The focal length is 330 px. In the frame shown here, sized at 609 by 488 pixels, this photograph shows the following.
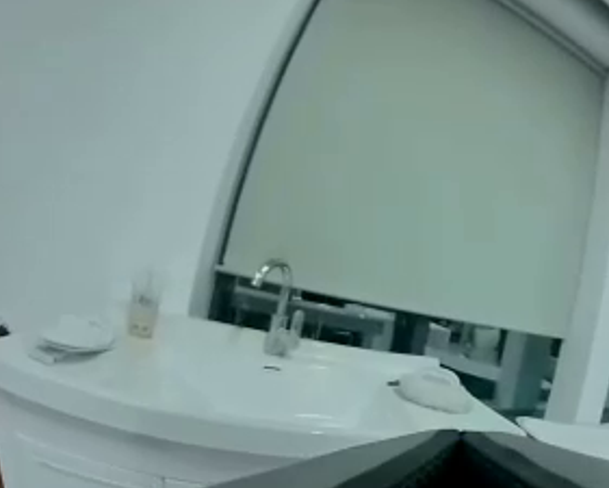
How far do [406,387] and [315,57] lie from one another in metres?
1.146

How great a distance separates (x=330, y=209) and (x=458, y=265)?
1.734ft

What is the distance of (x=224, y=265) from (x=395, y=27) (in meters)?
1.106

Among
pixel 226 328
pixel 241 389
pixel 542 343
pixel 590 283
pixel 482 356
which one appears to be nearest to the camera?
pixel 241 389

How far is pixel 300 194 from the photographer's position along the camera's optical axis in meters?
1.161

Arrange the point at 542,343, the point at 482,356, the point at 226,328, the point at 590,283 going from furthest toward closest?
the point at 482,356 > the point at 542,343 > the point at 590,283 > the point at 226,328

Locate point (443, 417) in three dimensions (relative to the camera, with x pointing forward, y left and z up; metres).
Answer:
(0.616, -0.275, -0.385)

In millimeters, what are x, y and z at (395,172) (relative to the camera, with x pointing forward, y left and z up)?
(1173, -316, 267)

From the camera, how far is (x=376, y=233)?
1160mm

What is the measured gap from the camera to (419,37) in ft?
3.942

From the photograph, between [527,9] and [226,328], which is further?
[527,9]

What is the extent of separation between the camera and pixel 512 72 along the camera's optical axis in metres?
1.210

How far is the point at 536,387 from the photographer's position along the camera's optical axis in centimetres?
142.9

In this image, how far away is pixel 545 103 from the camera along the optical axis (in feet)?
3.972

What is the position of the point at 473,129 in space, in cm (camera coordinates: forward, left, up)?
(119.1, -64.8, 49.4)

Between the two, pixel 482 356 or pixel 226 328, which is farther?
pixel 482 356

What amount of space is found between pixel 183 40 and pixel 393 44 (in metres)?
0.751

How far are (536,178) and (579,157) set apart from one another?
1.135 feet

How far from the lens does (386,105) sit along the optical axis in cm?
118.4

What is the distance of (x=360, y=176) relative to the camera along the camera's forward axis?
45.95 inches

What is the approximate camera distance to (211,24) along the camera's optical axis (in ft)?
3.279

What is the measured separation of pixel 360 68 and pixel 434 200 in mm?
577

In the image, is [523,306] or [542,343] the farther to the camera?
[542,343]
